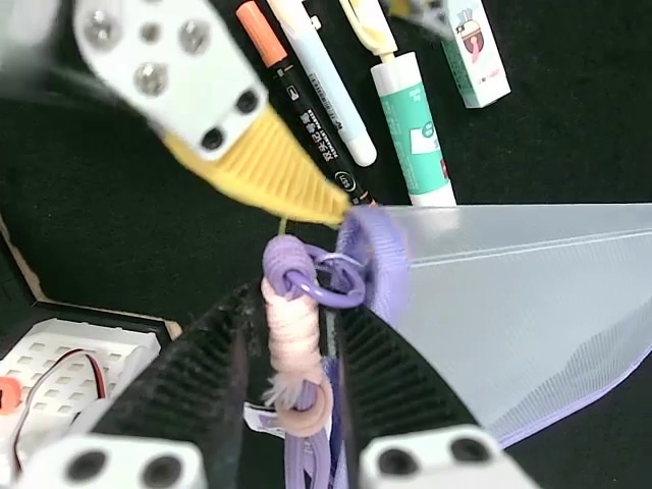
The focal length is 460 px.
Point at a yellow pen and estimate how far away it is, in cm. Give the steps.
Position in the image: (367, 24)
Edge pixels: (355, 32), (384, 18)
Size in pixels = √((384 - 355)² + (32 - 18)²) = 32 px
Real size ≈ 1.4 cm
Distance from the camera = focal length · real size / size in pixels = 460 · 1.4 / 32 = 20.1 cm
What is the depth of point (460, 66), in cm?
21.1
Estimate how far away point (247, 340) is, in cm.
11.0
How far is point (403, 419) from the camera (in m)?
0.087
